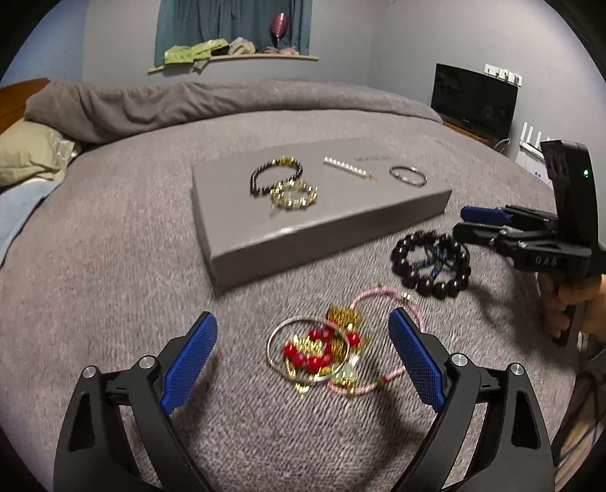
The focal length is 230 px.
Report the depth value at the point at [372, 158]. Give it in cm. 27.8 cm.
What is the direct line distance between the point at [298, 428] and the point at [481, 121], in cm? 186.3 cm.
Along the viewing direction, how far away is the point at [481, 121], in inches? 42.1 in.
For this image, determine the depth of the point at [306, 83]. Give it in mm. 757 mm.
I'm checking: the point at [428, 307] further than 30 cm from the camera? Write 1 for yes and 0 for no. 0
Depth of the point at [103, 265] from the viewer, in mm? 168 mm.
